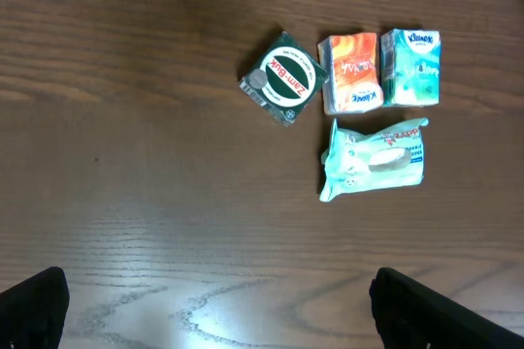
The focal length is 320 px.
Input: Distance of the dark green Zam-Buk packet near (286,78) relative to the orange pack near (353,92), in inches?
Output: 2.6 in
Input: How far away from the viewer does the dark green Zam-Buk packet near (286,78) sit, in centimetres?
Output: About 29.7 cm.
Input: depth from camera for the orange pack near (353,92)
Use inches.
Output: It's 11.8 in away.
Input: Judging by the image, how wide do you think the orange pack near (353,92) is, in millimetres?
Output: Best guess: 46 mm.
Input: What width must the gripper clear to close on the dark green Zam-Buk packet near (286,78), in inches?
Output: Maybe 2.4 in.
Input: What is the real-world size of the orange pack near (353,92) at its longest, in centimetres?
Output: Around 7.3 cm long.
